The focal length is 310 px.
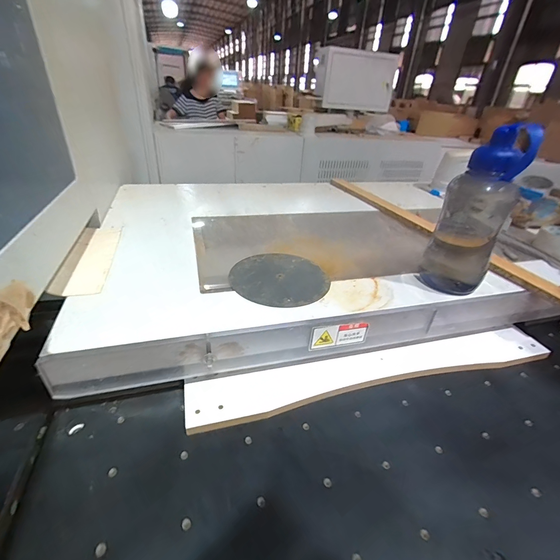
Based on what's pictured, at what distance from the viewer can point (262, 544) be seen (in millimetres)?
322

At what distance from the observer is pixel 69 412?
43.7 centimetres

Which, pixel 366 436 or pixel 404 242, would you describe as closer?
pixel 366 436

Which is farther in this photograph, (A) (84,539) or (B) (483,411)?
(B) (483,411)

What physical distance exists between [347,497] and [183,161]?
6.910 ft

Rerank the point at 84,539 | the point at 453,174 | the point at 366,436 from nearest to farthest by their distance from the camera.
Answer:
the point at 84,539 → the point at 366,436 → the point at 453,174

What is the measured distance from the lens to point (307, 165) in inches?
88.77

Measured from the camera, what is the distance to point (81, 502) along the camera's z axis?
1.135ft

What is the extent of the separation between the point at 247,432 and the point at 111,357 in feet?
0.683

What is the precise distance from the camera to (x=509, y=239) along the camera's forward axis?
74.3 centimetres

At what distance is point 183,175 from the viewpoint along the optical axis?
209.9cm

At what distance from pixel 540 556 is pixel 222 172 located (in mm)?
2212

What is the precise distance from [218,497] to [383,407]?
26.3cm

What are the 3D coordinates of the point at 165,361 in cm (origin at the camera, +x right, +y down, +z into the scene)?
(-16.0, 11.3, 43.3)

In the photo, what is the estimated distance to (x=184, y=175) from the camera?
6.893ft

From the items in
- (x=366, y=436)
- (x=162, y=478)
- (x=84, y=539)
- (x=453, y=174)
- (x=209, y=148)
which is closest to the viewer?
(x=84, y=539)

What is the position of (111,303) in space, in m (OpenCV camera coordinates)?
(-0.261, 0.037, 0.478)

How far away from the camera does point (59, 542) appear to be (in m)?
0.314

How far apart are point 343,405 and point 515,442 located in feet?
0.798

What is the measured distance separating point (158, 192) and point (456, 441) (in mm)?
903

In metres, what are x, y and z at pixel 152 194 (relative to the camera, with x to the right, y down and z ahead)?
(-0.366, -0.244, 0.888)

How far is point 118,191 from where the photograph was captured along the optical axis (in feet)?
2.899

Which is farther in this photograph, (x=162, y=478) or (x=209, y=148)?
(x=209, y=148)
